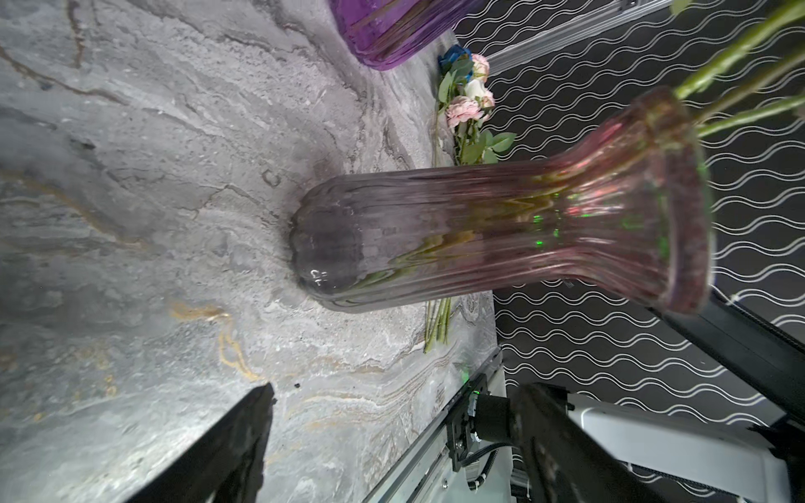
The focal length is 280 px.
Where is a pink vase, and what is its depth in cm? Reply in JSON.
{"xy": [599, 213], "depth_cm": 11.5}
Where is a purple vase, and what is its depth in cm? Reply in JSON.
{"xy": [387, 28], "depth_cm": 27.9}
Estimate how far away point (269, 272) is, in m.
0.189
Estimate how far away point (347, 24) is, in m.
0.277
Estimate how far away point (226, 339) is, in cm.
16.1
